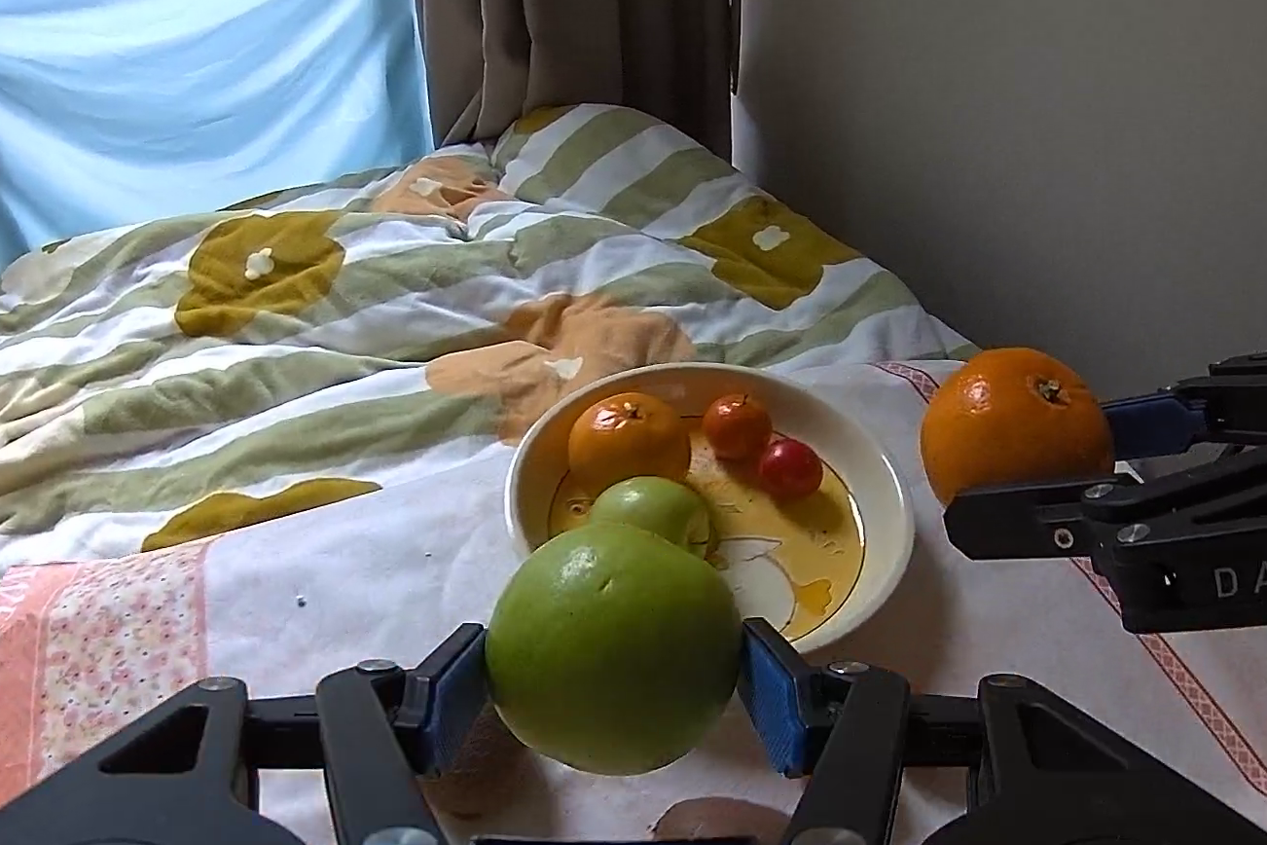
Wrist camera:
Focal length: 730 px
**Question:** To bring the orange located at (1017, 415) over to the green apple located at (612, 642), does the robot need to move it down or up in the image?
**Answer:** down

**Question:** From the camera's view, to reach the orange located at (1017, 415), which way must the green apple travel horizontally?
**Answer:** right

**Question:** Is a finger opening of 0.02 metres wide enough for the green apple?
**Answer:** no

